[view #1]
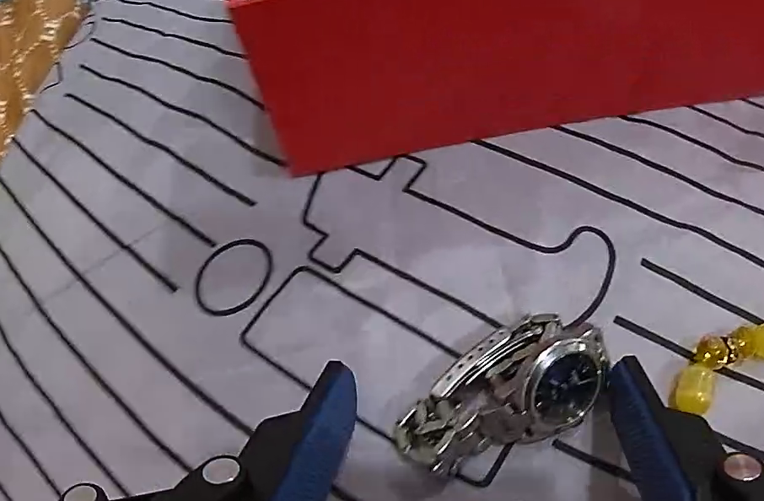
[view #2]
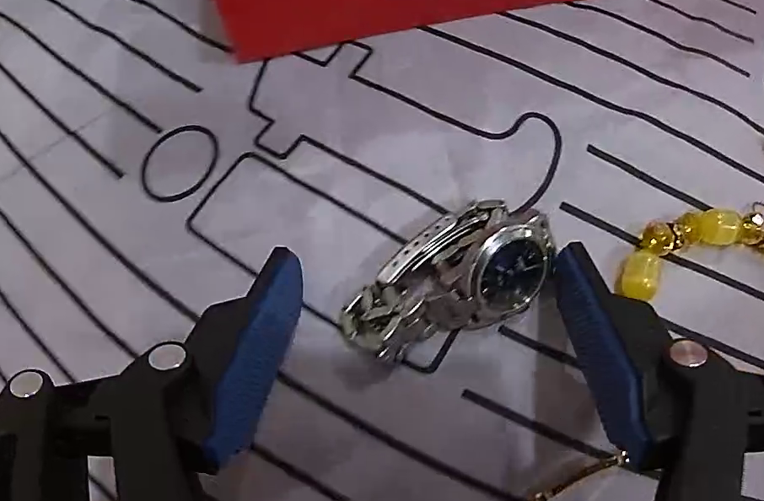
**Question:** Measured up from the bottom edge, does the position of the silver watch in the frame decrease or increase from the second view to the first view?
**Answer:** decrease

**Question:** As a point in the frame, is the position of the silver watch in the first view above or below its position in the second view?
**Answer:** below

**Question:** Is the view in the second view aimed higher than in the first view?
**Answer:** no

